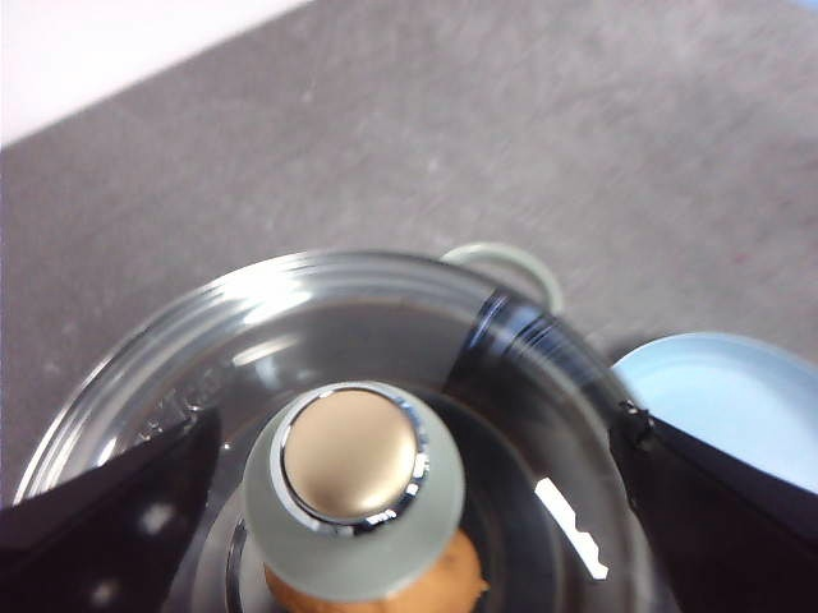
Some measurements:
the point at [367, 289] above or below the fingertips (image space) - above
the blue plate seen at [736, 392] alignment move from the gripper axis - right by 8.5 inches and down by 4.8 inches
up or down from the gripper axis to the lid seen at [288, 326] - down
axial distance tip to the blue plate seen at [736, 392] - 9.3 inches
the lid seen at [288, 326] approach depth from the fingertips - 5.6 inches
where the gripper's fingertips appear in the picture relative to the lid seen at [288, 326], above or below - below
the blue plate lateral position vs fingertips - right by 8.5 inches
